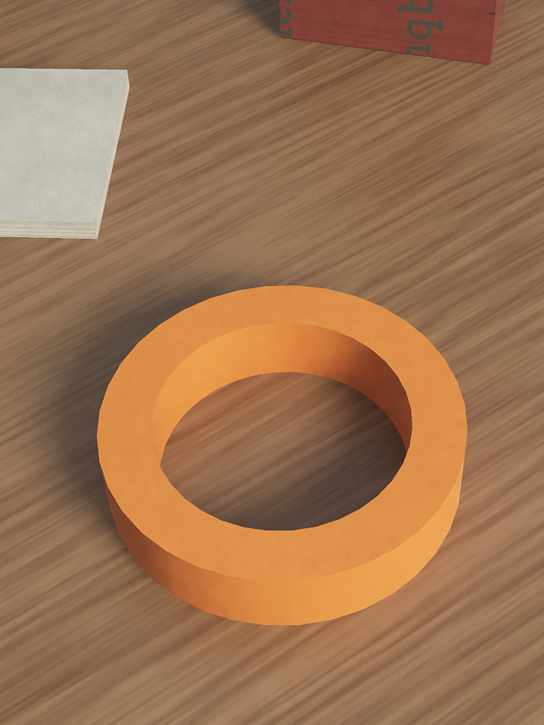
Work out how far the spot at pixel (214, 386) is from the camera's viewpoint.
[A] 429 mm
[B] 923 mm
[A]

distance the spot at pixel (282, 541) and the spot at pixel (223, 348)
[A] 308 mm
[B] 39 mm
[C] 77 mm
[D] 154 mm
[C]

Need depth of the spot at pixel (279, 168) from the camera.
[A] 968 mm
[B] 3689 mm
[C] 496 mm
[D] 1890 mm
[C]

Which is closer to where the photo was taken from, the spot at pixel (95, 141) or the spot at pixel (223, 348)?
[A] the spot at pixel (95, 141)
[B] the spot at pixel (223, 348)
[B]

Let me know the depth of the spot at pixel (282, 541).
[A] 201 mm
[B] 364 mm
[B]

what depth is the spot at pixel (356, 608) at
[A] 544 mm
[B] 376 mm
[B]

